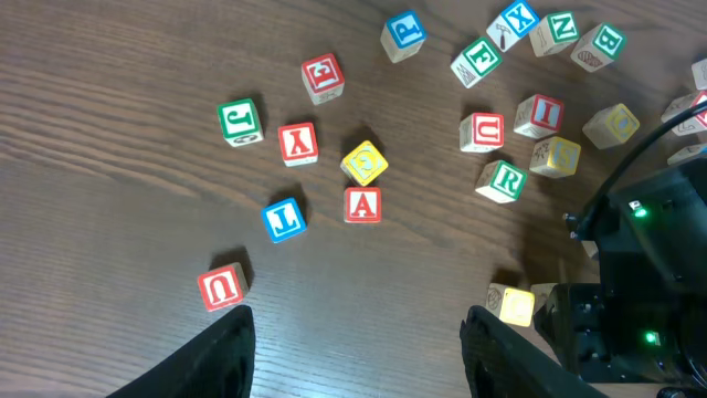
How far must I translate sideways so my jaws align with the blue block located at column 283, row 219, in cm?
left by 6.1
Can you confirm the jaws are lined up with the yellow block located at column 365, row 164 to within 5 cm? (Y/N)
Y
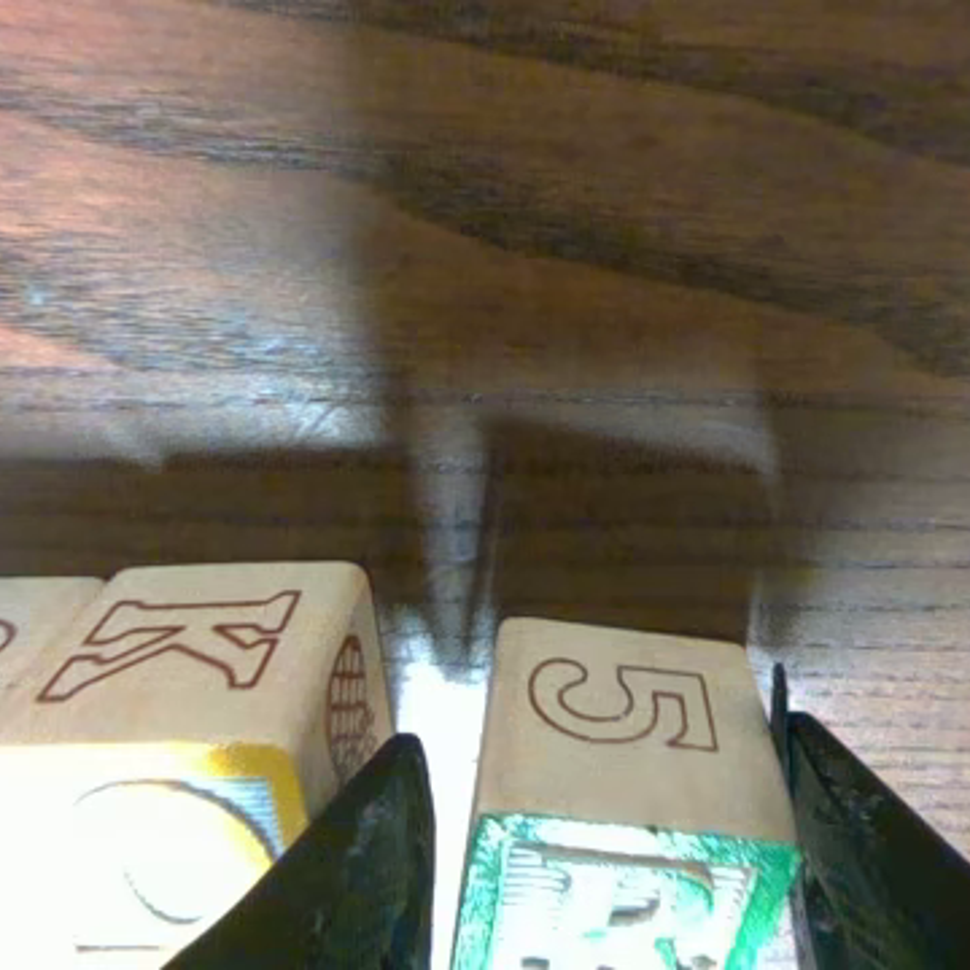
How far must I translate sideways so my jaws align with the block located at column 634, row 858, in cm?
right by 0.5
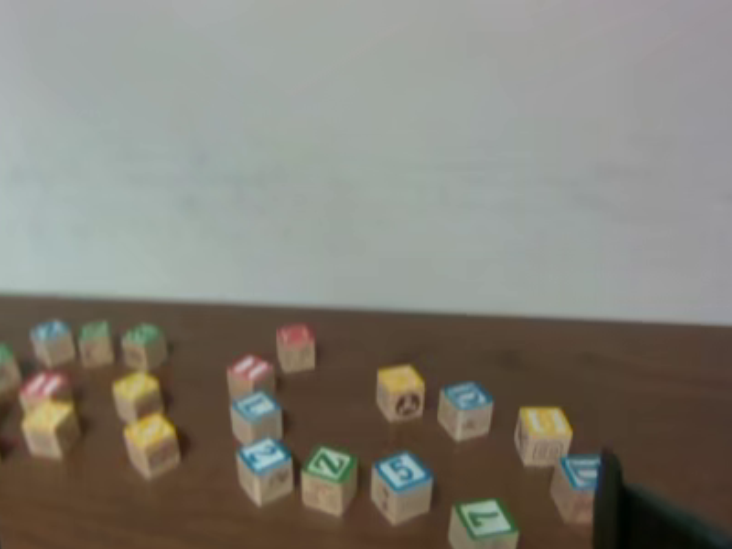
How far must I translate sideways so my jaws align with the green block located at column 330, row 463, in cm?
right by 2.9
